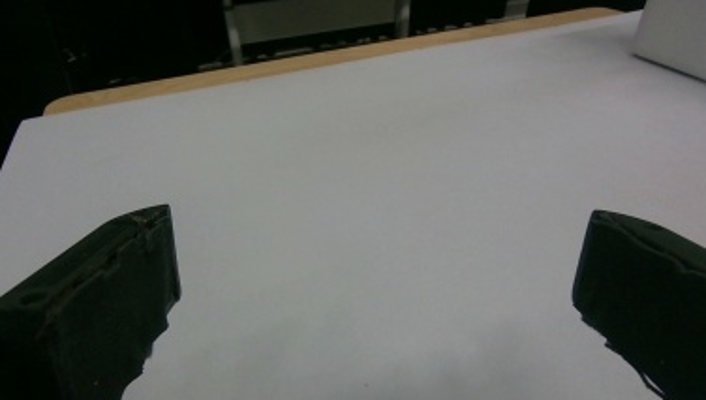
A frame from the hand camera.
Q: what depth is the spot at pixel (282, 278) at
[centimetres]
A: around 20.5cm
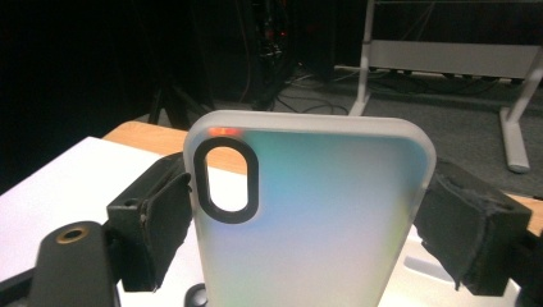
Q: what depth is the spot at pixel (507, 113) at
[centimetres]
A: around 141.8cm
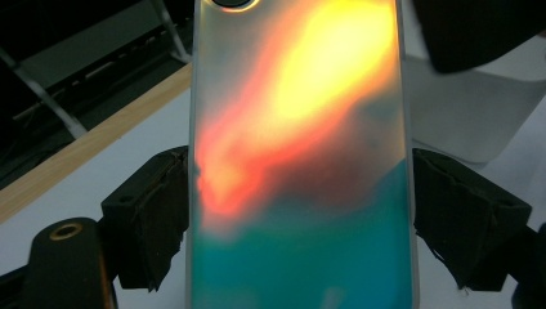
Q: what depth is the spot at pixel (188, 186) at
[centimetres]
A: around 8.8cm
